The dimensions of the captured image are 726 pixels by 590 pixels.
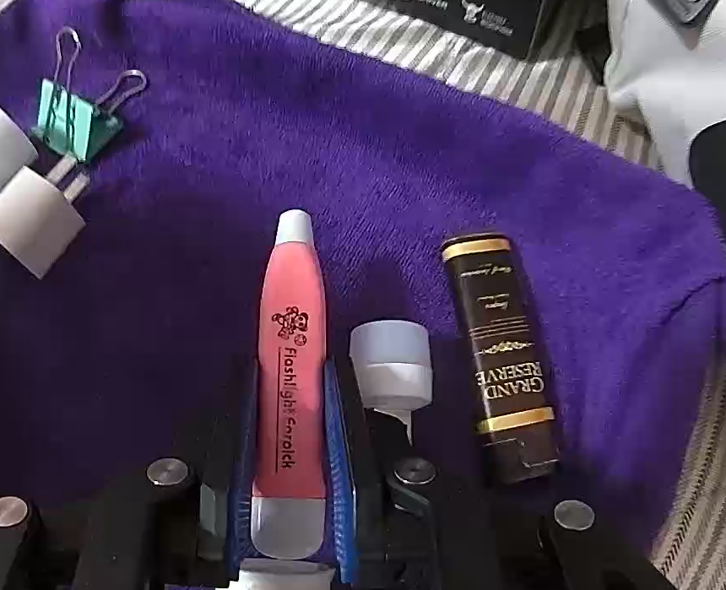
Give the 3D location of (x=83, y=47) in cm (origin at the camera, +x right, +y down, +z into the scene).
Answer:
(-12.8, -11.4, 19.5)

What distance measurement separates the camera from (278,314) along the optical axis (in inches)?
4.91

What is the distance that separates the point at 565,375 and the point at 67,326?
166mm

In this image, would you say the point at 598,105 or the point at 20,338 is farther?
the point at 598,105

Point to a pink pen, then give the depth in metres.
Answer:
[290, 341], 0.122 metres

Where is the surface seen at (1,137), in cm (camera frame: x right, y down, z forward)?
(-14.0, -5.9, 16.0)

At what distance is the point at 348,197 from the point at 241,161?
4.4 centimetres

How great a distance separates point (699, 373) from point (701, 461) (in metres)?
0.05

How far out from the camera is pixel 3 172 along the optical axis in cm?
16.6

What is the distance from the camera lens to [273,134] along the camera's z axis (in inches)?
7.54

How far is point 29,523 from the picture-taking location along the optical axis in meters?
0.06

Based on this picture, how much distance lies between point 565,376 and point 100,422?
0.15 meters

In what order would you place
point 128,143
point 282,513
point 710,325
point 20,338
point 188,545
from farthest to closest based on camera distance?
point 128,143 > point 20,338 > point 710,325 > point 282,513 > point 188,545

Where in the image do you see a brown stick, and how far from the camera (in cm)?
[500,358], 14.8 cm

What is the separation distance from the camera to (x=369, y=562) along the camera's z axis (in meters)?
0.07

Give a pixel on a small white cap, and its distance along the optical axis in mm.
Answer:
(392,354), 137 mm

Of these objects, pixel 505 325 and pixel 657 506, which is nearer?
pixel 657 506

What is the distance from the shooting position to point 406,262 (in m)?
0.17

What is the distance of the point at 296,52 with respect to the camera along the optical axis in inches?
6.74

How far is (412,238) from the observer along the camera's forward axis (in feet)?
0.57
